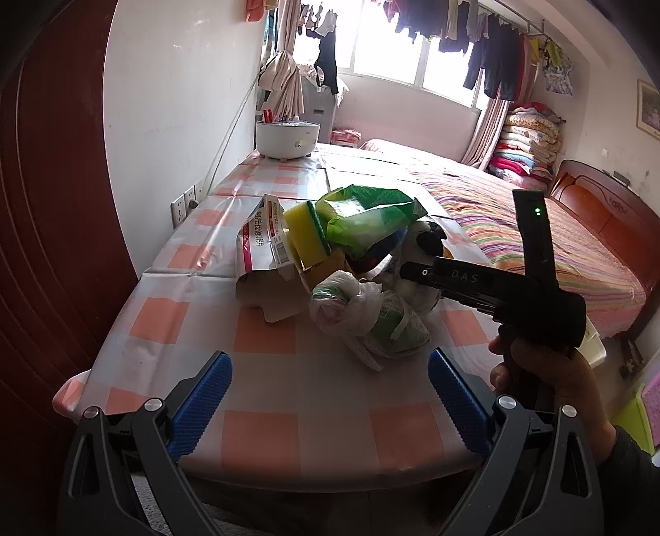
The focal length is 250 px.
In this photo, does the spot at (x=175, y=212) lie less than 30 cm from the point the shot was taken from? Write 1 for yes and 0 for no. 0
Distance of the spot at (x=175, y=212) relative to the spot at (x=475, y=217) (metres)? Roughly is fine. 0.90 m.
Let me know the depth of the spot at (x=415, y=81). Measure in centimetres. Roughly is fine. 208 cm.
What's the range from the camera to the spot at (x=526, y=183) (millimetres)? 1909 mm.
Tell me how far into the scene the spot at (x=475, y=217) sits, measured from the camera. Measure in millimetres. 583 mm.
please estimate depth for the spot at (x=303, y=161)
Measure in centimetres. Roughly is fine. 74 cm.
